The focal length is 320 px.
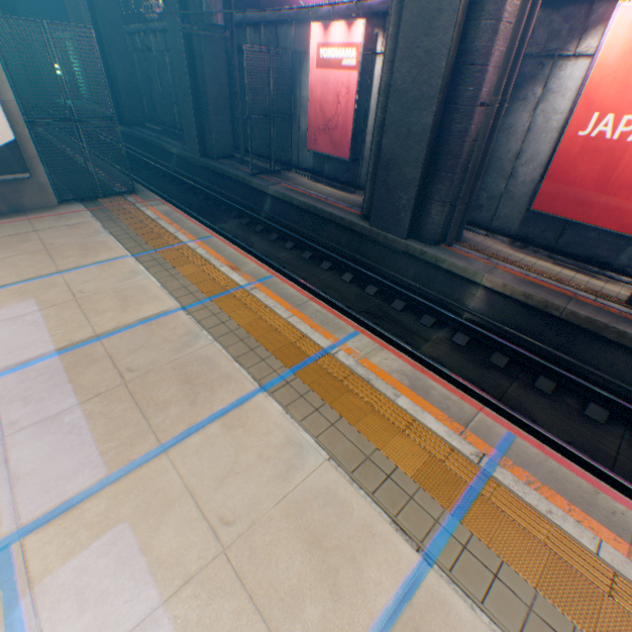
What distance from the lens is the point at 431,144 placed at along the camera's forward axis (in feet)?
29.2

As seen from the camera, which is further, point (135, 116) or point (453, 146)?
point (135, 116)

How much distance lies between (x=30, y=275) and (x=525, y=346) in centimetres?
1221

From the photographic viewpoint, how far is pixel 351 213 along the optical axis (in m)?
12.2

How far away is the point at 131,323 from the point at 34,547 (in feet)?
12.3

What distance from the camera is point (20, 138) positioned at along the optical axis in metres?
9.66

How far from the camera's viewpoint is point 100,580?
3.16 m

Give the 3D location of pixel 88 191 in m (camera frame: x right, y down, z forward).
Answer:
(-8.08, -4.43, 11.48)

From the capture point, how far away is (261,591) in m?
3.15

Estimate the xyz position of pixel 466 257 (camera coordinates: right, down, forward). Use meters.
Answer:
(4.51, -1.74, 9.62)

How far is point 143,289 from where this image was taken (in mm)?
7262

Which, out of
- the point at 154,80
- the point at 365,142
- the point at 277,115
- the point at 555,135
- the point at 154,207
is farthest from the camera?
the point at 154,80

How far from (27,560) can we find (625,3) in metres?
13.4

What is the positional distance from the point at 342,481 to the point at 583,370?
278 inches

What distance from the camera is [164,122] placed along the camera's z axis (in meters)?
26.1

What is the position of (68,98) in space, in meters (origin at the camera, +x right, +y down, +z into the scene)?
(-32.24, -28.34, 42.08)

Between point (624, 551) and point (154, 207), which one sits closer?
point (624, 551)

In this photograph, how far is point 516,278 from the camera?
345 inches

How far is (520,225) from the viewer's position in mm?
10216

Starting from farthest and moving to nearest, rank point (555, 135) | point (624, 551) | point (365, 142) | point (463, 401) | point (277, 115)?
point (277, 115), point (365, 142), point (555, 135), point (463, 401), point (624, 551)

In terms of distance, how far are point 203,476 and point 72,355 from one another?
11.1 ft

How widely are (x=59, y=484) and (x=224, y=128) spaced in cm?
1857

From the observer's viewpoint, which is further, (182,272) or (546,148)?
(546,148)
